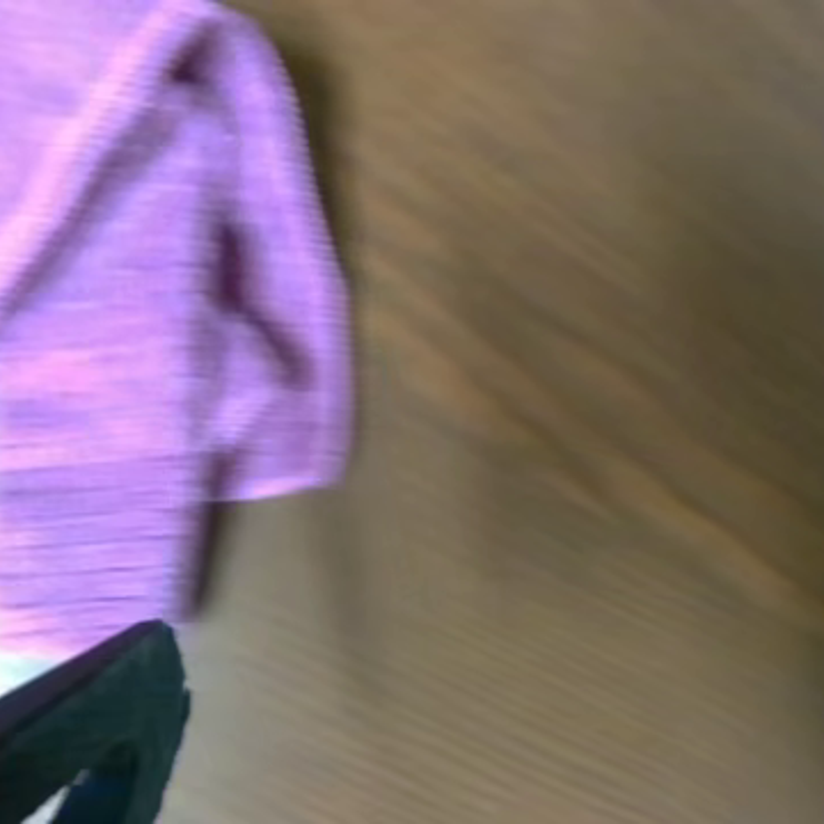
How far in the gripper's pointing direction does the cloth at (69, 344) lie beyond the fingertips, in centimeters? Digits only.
13.8
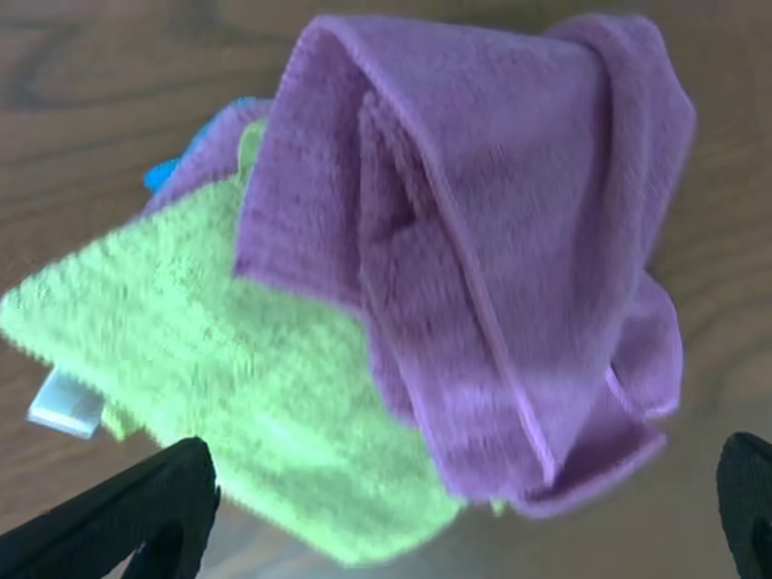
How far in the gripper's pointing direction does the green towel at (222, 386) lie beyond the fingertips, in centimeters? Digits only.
7.3
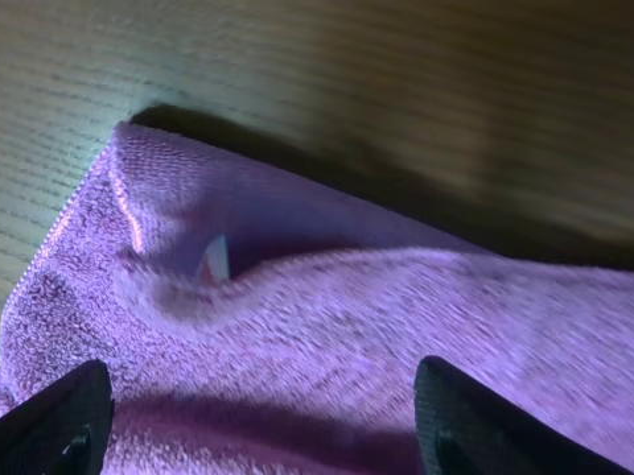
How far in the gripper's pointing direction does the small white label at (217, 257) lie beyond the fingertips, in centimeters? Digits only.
5.1
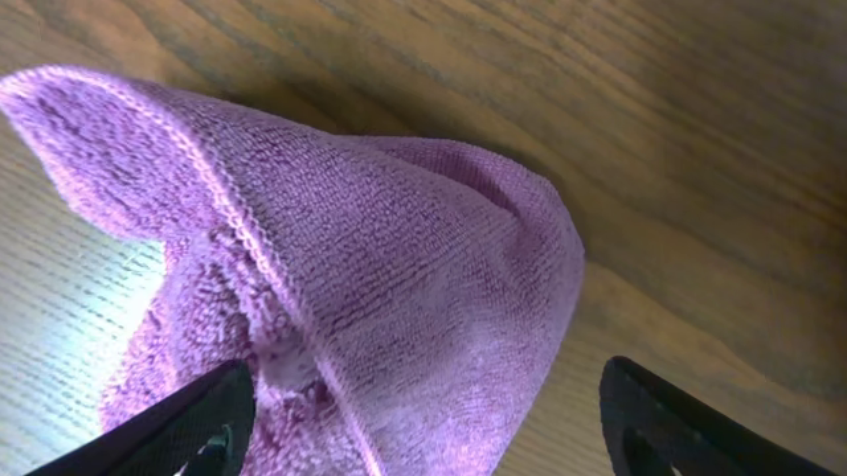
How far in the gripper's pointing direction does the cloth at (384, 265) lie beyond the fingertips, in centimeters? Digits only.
1.6
